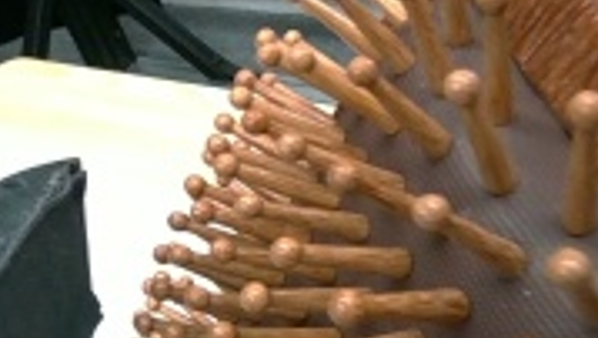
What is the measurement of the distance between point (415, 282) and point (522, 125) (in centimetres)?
1.8

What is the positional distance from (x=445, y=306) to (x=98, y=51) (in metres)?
1.562

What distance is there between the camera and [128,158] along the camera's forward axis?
435 millimetres

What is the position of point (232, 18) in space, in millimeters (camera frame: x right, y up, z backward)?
(-157, 351, -1684)

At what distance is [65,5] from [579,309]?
1.536 m

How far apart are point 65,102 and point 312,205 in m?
0.450

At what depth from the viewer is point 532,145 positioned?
0.219 ft

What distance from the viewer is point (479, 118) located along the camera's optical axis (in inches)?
2.52

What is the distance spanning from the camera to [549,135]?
66 mm

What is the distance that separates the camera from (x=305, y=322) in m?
0.078

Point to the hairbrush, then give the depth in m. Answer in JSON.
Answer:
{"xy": [506, 309], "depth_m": 0.063}

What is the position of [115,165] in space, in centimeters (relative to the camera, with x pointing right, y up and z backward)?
(-11.0, 0.2, -43.0)

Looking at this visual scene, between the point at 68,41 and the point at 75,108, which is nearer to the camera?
the point at 75,108

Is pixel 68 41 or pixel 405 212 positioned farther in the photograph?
pixel 68 41

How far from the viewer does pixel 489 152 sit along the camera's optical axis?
0.065 meters

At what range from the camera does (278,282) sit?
0.081 meters

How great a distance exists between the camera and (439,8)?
3.09 inches
